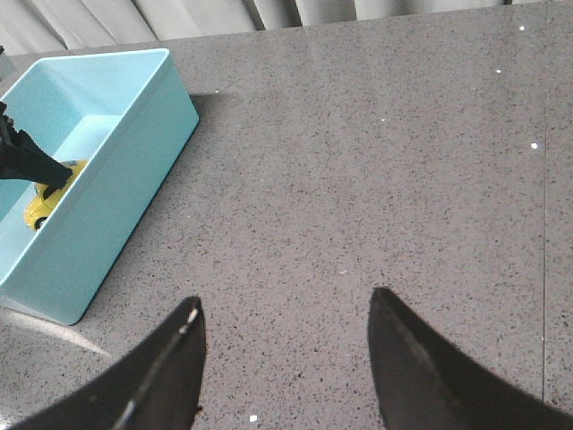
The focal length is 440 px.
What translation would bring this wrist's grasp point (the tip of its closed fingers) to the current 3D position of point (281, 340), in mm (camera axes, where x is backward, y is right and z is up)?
(-251, -5, -81)

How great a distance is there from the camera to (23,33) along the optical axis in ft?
2.84

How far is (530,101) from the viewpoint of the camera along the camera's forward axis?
440 mm

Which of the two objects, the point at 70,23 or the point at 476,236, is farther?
the point at 70,23

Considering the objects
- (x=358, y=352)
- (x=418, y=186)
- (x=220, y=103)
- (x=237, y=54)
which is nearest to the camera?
(x=358, y=352)

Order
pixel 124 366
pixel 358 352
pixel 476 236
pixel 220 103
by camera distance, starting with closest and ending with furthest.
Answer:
pixel 124 366
pixel 358 352
pixel 476 236
pixel 220 103

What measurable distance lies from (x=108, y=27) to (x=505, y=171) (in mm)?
672

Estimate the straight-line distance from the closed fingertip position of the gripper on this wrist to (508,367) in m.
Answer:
0.26

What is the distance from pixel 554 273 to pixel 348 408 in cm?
18.4

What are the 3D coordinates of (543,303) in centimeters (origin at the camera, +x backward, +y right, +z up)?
(-32.4, 18.9, -7.2)

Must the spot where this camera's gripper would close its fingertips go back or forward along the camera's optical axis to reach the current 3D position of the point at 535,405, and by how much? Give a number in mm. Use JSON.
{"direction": "back", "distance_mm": 52}

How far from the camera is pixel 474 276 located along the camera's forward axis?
352 mm

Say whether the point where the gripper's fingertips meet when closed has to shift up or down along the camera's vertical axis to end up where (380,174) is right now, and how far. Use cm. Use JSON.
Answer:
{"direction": "up", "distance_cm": 6.2}

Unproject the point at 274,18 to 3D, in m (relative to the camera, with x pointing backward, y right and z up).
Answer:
(-0.672, -0.014, 0.282)

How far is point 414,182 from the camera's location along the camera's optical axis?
1.390 ft

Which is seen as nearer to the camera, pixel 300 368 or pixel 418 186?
pixel 300 368

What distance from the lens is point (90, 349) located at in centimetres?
42.0

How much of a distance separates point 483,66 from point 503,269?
0.25 meters

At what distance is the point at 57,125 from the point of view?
64.0cm

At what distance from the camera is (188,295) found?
423mm

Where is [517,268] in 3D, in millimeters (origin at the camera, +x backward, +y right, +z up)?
(-345, 181, -49)

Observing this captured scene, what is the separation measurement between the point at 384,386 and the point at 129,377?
0.188 feet

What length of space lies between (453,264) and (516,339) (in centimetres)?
7.1

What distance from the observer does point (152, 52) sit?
52.1cm

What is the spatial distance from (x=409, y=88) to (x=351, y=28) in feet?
0.54

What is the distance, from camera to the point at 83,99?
0.65m

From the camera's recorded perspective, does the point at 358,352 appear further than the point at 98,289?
No
